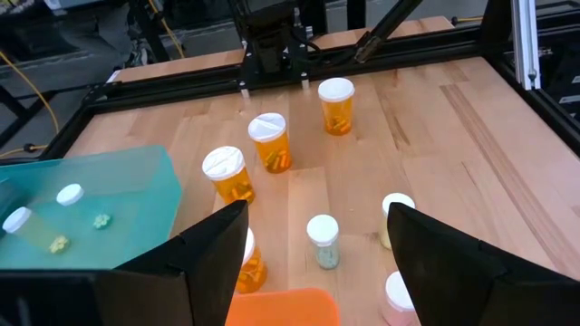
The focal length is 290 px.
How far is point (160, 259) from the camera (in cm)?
6.4
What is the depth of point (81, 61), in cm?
299.3
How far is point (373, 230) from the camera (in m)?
0.31
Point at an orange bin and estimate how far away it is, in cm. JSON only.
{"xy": [303, 307], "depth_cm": 22.0}
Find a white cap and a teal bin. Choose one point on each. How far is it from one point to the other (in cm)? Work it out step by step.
White cap: at (222, 166), depth ~ 31.6 cm
Teal bin: at (128, 181), depth ~ 39.1 cm
Difference in the image plane ~ 14.7 cm
Depth difference = 39.1 - 31.6 = 7.5 cm
Straight-line distance = sqrt(difference in the image plane**2 + depth difference**2) = sqrt(14.7**2 + 7.5**2) = 16.5 cm
